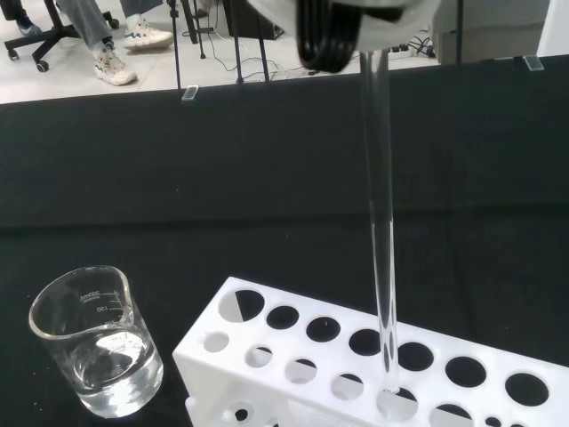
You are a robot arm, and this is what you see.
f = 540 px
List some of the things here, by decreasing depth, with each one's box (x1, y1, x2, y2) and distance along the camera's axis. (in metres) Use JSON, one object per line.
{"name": "black office chair", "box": [4, 0, 119, 72], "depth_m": 3.252}
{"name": "white sneaker", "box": [124, 21, 173, 50], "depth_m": 3.091}
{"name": "white sneaker", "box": [94, 45, 138, 85], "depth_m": 2.761}
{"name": "glass beaker", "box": [28, 266, 163, 418], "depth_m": 0.426}
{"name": "white test tube rack", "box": [173, 278, 569, 427], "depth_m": 0.341}

